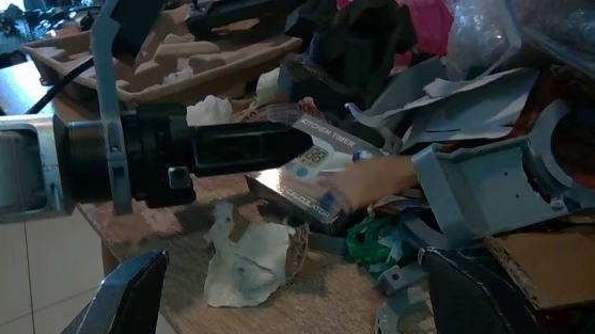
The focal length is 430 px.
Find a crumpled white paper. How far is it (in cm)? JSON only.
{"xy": [250, 258], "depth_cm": 25.0}
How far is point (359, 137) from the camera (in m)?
0.297
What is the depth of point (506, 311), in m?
0.077
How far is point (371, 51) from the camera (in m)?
0.331
